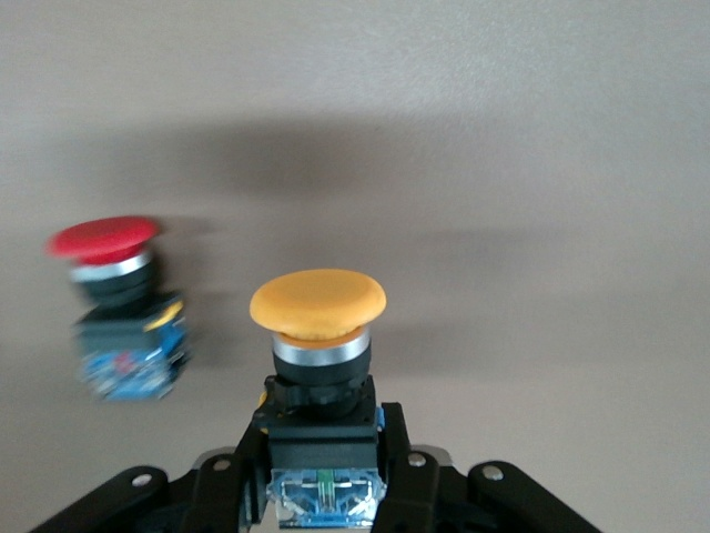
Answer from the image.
### The surface at (221, 241) to the yellow button at (318, 322), how far in meters? Just the number.
0.100

### Distance of the surface at (634, 194) from the lens in meters? Just the number.
0.188

### is the yellow button at (318, 322) closer than 0.3 m to the camera
(yes/no)
yes

### i need the depth for the surface at (58, 72)
Report lengths in meters. Just the number.
0.172

### How far is the surface at (391, 257) from me, looking through this camera in meters? Just the number.
0.198

### Give me the depth of the surface at (54, 157). Report lengths in meters. Just the number.
0.184

